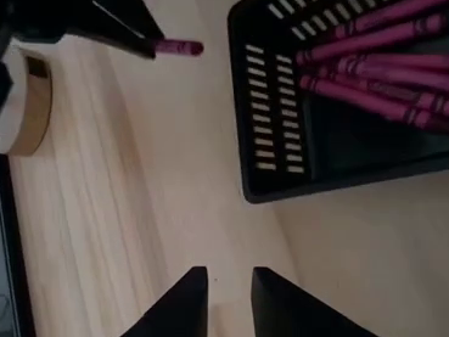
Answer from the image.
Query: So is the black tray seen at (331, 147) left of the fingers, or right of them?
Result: right
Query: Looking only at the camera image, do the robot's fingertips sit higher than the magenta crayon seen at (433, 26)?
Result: no
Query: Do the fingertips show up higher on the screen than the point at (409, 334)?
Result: yes
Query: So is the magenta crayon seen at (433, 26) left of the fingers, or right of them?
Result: right
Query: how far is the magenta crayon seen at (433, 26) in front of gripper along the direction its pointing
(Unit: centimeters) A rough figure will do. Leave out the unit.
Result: 11
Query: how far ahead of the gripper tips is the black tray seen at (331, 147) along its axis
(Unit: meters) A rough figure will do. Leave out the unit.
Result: 0.14
